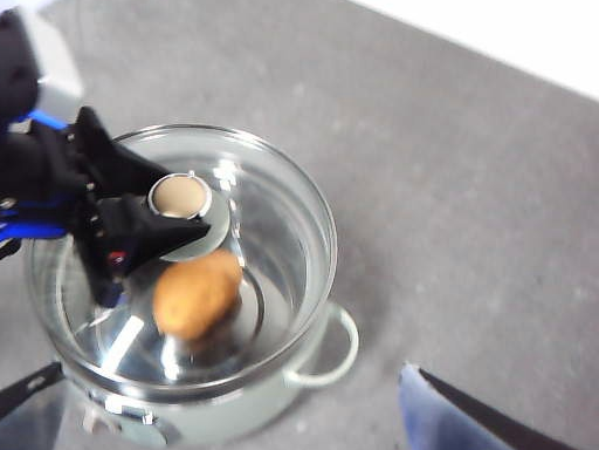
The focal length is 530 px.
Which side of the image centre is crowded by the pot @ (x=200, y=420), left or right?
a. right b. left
b.
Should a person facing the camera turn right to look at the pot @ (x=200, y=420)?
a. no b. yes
b.
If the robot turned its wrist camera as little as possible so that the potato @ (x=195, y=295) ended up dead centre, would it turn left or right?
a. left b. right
a.
